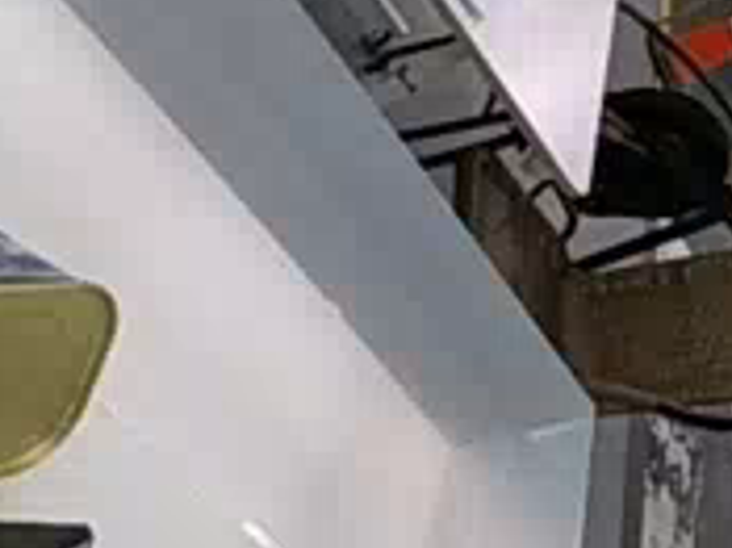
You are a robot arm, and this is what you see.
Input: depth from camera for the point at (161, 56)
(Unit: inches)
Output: It's 14.8 in away.
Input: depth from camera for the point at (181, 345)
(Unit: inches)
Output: It's 14.5 in away.
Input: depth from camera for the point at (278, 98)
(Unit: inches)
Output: It's 14.8 in away.
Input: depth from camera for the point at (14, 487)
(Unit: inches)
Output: It's 11.8 in away.
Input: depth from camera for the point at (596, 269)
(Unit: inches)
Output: It's 71.4 in away.
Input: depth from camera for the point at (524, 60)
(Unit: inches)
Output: It's 42.4 in away.
